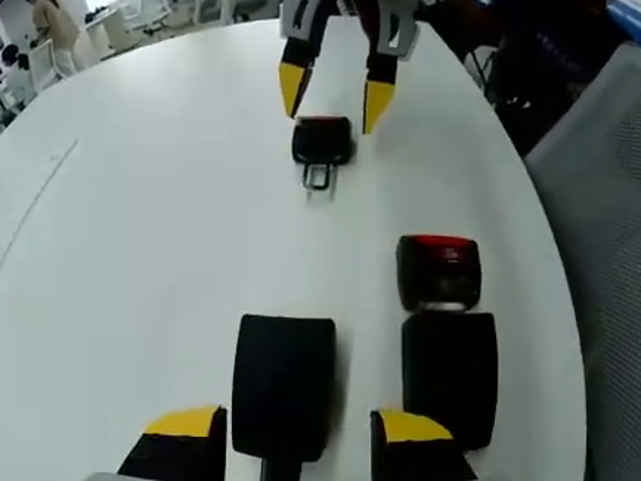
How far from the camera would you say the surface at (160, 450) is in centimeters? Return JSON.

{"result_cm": 6.4}

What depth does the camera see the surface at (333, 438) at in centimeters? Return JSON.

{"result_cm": 14.5}

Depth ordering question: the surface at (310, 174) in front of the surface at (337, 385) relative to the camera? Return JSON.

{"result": false}

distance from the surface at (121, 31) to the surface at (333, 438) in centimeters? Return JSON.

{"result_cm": 403.5}

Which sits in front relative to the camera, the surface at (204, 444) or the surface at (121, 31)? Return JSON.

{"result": "surface at (204, 444)"}

